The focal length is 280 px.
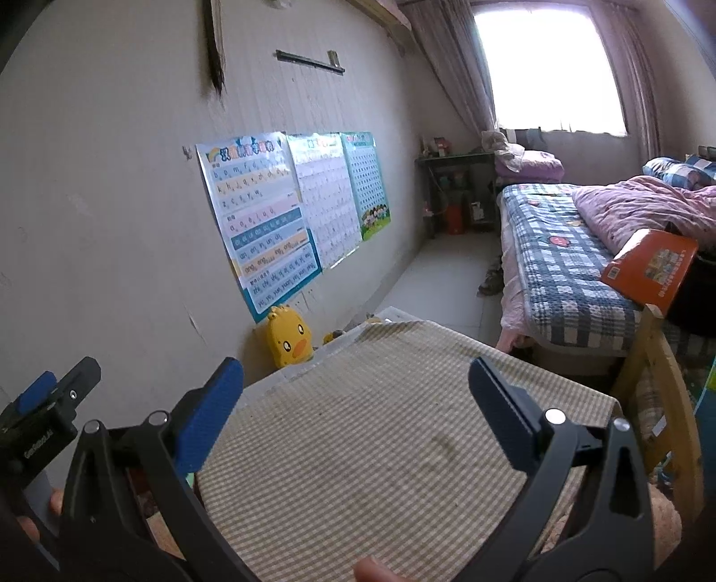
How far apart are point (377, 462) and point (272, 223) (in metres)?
0.795

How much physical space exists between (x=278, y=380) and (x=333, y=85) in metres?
1.342

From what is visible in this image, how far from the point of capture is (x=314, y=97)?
3.374 ft

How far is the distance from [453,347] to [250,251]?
650 millimetres

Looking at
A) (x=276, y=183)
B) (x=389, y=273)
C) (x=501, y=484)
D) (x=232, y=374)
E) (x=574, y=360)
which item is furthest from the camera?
(x=389, y=273)

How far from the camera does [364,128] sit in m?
1.410

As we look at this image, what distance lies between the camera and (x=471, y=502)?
8.61 inches

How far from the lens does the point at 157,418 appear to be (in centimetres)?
6.1

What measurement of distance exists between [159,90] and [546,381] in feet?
3.530

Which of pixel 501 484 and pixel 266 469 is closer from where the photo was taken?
pixel 501 484

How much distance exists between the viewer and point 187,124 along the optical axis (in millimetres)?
568

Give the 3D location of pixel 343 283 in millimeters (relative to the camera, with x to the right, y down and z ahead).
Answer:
(-61, 12, 1268)

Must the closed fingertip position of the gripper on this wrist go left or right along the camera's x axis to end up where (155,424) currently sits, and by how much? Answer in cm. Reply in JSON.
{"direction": "left", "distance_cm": 6.2}

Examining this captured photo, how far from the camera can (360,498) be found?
25.9 cm

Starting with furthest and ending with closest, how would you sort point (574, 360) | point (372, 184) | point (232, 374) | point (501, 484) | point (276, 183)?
point (372, 184) → point (276, 183) → point (574, 360) → point (501, 484) → point (232, 374)

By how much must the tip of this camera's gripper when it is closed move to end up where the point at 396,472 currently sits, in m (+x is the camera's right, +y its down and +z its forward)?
(0.050, 0.207, 0.157)

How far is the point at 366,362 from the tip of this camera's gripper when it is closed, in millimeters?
388

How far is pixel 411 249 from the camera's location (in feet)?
6.689

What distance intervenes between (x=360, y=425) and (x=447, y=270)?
1.557 meters

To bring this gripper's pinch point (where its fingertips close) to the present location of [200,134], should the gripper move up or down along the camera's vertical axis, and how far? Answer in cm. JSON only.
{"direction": "up", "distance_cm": 45.3}

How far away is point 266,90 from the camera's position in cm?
79.7

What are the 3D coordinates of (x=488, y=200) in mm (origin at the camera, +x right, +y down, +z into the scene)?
(1170, -710, 2170)

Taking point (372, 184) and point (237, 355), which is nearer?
point (237, 355)

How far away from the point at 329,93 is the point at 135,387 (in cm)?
140.2

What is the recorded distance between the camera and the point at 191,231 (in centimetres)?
63.4

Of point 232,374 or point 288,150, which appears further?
point 288,150

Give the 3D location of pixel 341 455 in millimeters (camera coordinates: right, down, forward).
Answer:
(-20, 241, 326)
